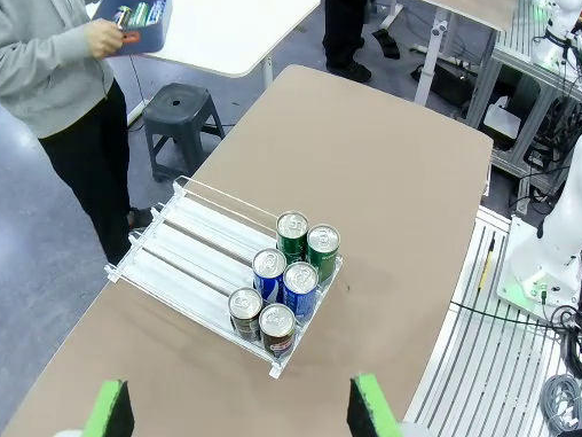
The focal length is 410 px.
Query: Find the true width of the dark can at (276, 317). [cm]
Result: About 4.8 cm, judging by the image.
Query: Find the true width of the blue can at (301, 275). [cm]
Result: About 4.7 cm, judging by the image.
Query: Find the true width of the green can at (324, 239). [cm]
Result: About 4.5 cm, judging by the image.
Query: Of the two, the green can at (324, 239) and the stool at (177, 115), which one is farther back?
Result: My answer is the stool.
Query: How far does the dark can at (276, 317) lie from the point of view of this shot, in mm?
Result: Depth: 588 mm.
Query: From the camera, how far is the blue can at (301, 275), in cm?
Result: Its depth is about 59.8 cm.
